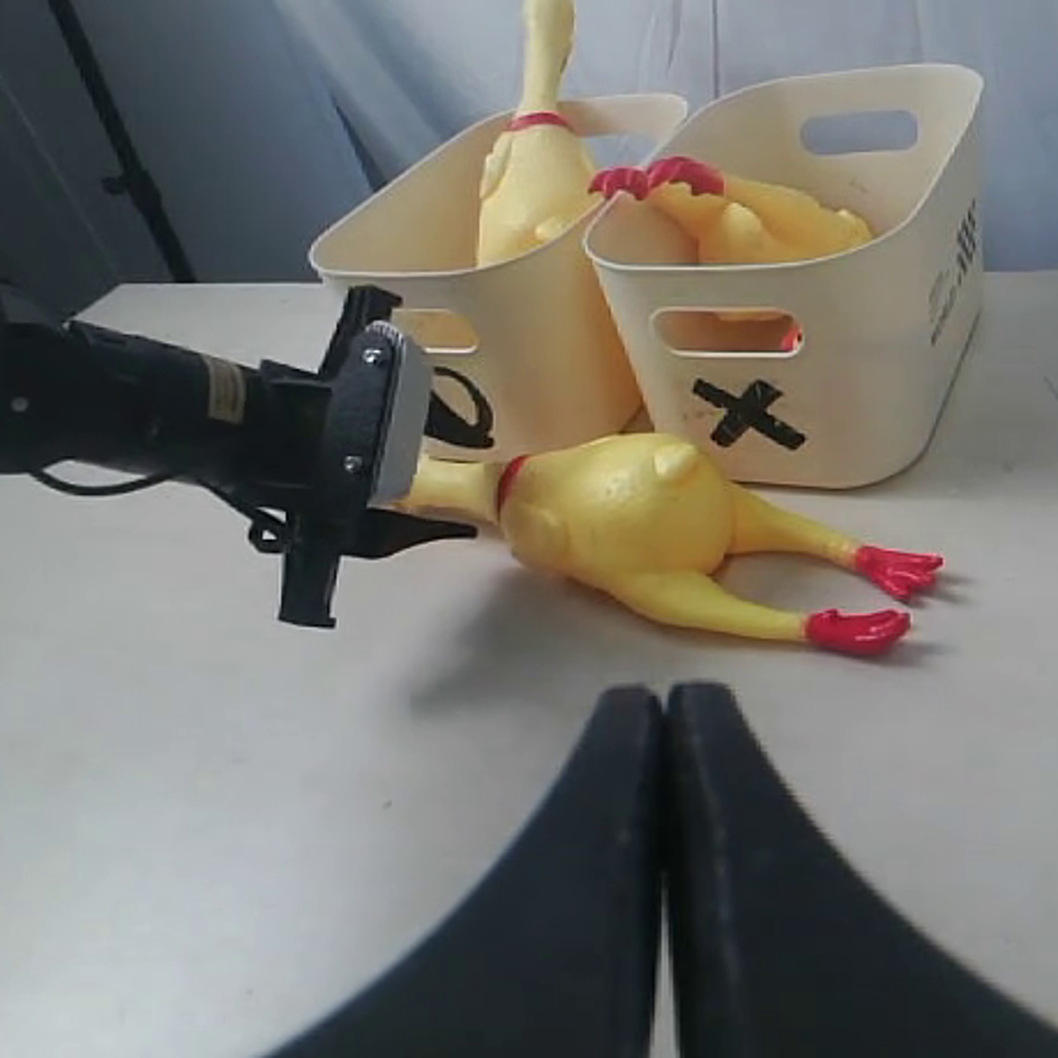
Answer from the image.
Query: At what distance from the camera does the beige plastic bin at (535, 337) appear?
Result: around 0.615 m
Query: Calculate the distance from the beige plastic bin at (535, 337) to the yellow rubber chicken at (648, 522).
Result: around 0.137 m
